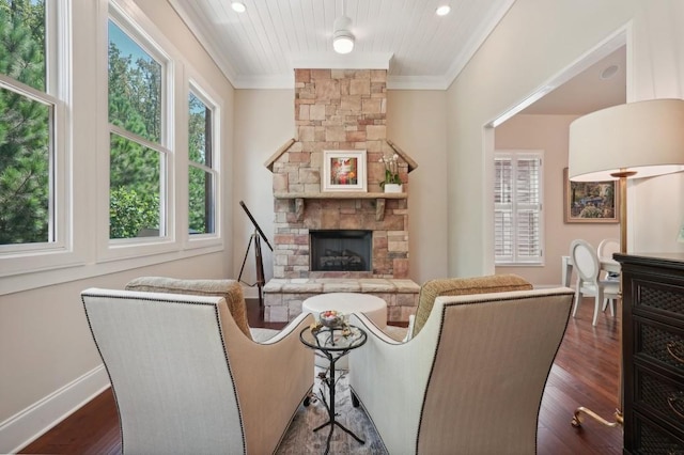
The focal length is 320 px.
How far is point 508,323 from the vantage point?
110 cm

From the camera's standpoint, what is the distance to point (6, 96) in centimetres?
158

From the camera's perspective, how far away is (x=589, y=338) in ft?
10.1

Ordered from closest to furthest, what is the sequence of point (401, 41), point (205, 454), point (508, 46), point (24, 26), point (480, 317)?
1. point (480, 317)
2. point (205, 454)
3. point (24, 26)
4. point (508, 46)
5. point (401, 41)

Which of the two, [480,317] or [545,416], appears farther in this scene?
[545,416]

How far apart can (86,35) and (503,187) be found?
542 centimetres

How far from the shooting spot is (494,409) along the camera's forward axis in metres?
1.26

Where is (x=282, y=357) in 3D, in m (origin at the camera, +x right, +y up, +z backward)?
(-0.28, -0.61, -1.48)

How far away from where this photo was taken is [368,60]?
416 cm

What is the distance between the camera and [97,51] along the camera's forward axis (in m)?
2.06

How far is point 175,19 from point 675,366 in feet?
13.9

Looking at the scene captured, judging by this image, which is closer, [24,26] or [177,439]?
[177,439]

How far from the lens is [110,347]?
3.85 feet

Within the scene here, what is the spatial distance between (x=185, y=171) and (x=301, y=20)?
2.03m

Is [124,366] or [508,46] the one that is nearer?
[124,366]

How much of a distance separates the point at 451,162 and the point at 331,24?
243cm

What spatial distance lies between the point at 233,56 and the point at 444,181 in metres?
3.39

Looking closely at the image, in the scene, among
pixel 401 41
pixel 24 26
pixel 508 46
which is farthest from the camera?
pixel 401 41

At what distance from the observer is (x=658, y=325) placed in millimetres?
1282

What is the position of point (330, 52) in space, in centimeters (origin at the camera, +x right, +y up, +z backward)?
(-15, 226, -408)

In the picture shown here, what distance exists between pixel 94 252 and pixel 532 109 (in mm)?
5895

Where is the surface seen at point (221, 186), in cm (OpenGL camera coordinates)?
(-164, 56, -431)

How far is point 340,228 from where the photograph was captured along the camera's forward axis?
14.0 ft
